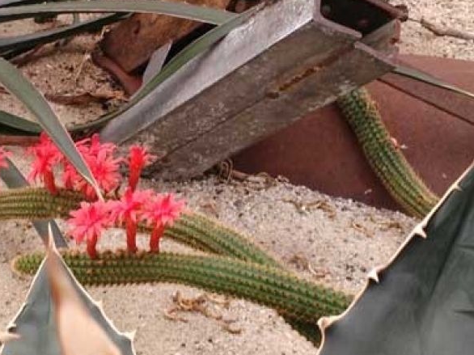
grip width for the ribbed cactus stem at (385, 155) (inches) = 1.5
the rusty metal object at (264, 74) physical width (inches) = 4.5
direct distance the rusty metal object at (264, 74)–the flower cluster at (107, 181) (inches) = 8.6
